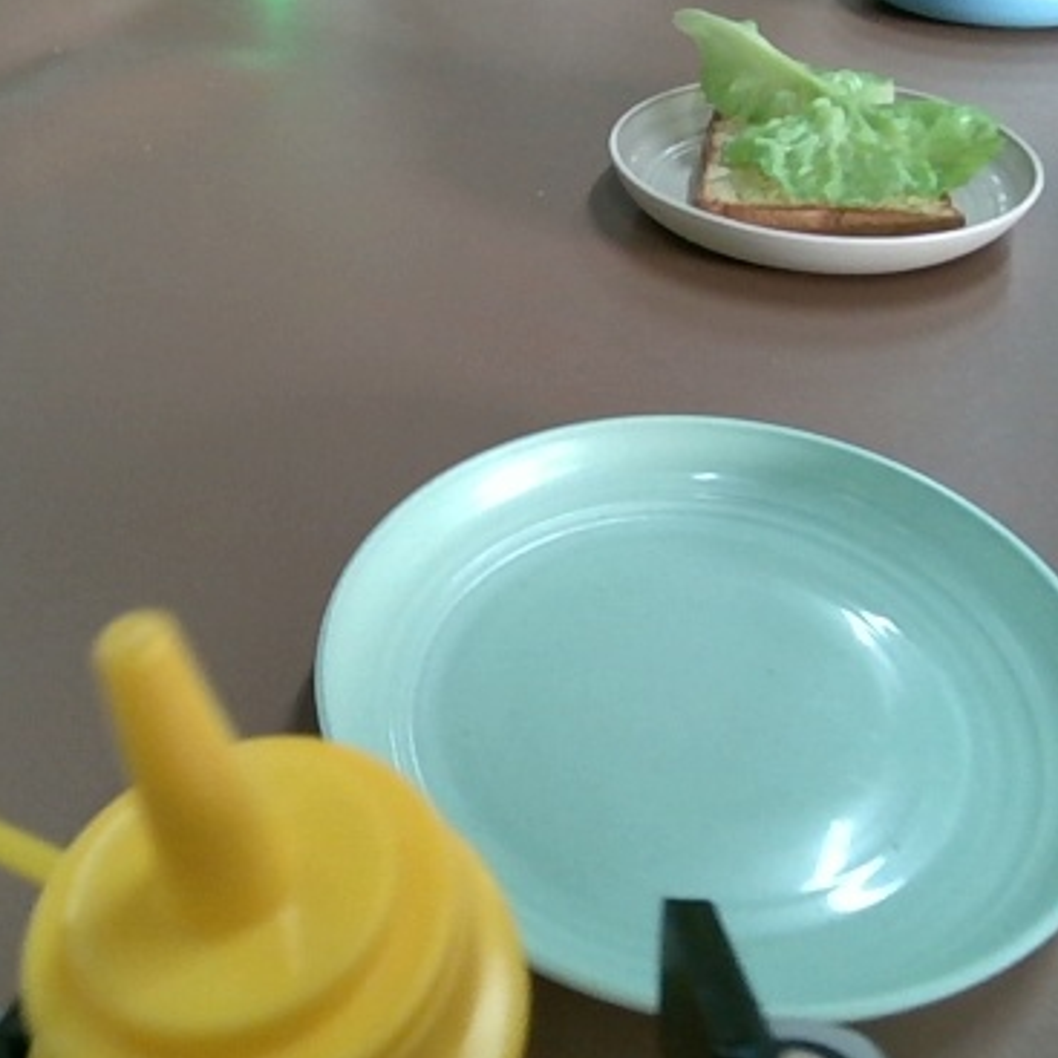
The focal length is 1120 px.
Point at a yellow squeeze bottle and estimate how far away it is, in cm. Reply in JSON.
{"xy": [272, 970], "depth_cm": 10.2}
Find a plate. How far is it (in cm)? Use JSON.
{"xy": [727, 661], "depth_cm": 30.7}
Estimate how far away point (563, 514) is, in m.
0.346
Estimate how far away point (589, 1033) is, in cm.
23.5
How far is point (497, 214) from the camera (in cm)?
53.6
